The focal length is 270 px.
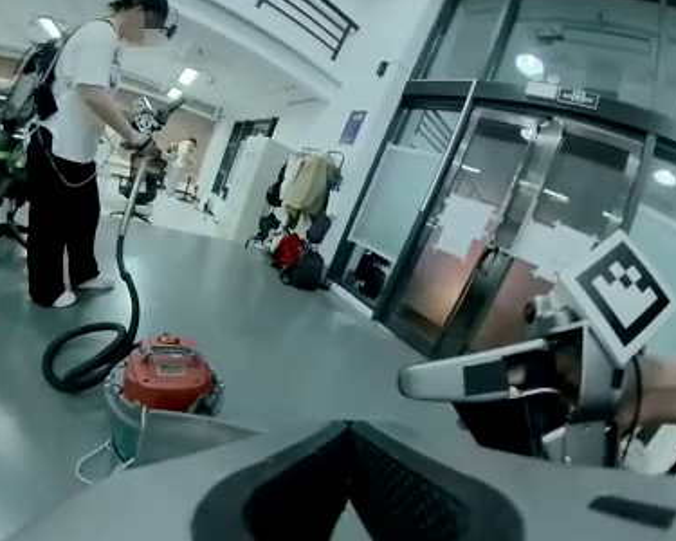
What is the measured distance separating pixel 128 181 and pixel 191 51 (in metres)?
2.266

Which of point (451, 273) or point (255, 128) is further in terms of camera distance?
point (255, 128)

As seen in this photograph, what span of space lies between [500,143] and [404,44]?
179.0 centimetres

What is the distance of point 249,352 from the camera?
5.007 ft

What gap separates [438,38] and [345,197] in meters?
2.482

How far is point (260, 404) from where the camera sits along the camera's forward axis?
3.835 feet

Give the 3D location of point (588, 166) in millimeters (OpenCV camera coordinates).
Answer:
(1947, -844, 1607)

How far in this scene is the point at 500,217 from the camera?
211.6cm

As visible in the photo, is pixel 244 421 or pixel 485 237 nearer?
pixel 244 421

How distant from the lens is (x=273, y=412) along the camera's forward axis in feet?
3.793

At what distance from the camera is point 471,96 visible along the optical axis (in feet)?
7.523

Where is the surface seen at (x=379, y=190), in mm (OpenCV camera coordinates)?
(487, -954, 3145)

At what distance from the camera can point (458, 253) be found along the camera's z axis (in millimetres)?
2361

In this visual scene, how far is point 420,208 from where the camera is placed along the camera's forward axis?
8.579ft

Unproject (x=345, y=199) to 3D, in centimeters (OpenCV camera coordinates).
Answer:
(8.3, -83.9, 315.0)

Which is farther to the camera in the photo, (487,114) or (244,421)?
(487,114)

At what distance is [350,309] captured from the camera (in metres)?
2.954

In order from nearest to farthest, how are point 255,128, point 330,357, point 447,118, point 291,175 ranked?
point 330,357
point 447,118
point 291,175
point 255,128

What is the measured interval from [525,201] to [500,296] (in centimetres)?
83.1

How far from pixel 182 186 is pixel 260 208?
4.541m

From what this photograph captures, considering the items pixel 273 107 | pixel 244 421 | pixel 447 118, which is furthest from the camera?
pixel 273 107

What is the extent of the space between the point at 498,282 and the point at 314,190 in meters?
2.009

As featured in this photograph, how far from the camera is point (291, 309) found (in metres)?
2.368
